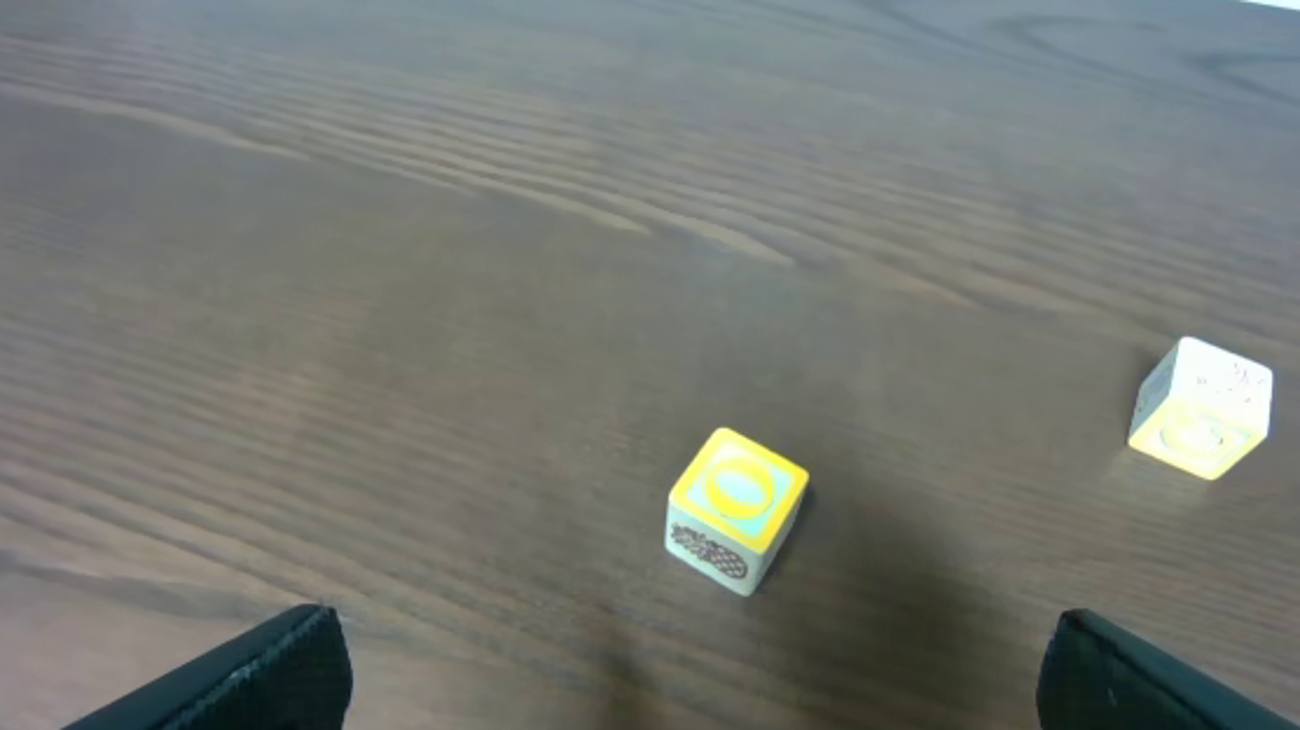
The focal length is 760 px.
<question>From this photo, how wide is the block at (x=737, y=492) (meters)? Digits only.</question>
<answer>0.031</answer>
